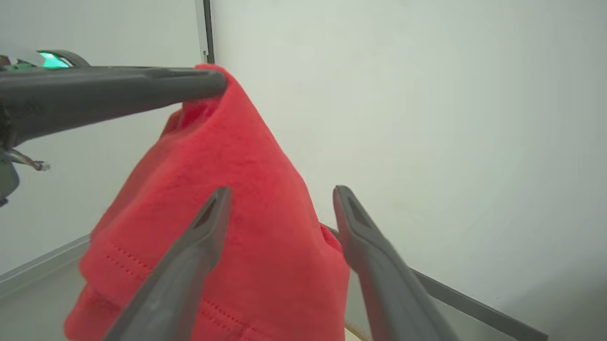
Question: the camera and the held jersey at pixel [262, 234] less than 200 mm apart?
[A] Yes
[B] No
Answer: A

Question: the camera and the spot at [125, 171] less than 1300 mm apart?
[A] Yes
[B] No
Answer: A

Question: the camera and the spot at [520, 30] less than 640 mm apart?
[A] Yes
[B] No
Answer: A

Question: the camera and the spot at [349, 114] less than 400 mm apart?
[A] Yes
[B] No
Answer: B

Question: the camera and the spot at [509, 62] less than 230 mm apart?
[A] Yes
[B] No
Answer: B

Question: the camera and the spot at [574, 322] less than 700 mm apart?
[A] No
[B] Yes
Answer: B

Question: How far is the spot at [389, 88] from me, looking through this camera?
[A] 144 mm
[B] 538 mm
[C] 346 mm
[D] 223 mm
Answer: B

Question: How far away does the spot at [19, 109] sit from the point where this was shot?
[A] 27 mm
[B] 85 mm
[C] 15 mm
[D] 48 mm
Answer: B

